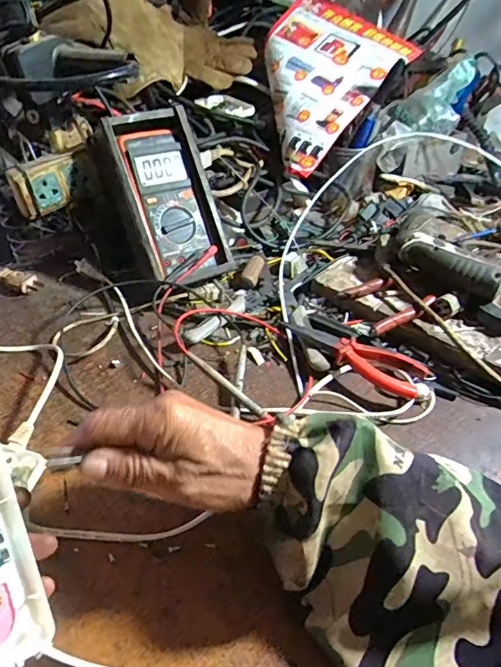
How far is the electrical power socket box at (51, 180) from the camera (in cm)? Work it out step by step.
Edges: (13, 198), (94, 166)
True span ≈ 10.6 cm
Apparent span = sqrt((94 - 13)^2 + (198 - 166)^2) = 87 px
Focal length ≈ 470 px
Depth = focal length * true span / apparent span = 470 * 10.6 / 87 = 57.3 cm
